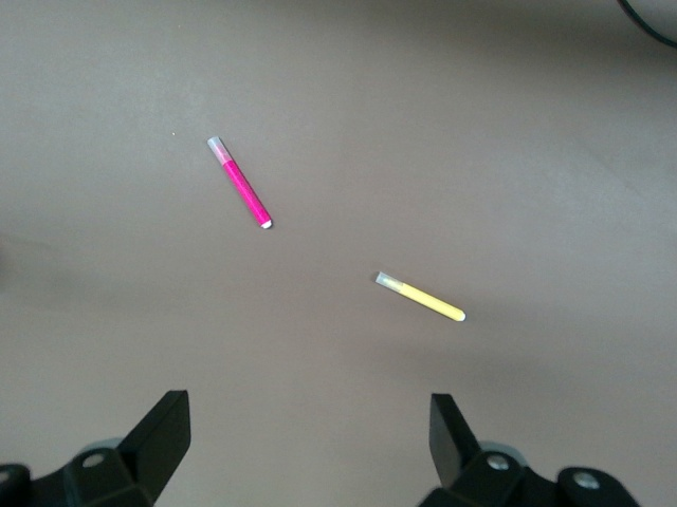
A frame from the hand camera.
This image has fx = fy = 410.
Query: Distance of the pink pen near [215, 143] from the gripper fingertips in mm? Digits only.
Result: 443
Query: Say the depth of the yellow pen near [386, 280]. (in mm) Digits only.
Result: 558
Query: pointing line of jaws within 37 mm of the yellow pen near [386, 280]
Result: Nope.
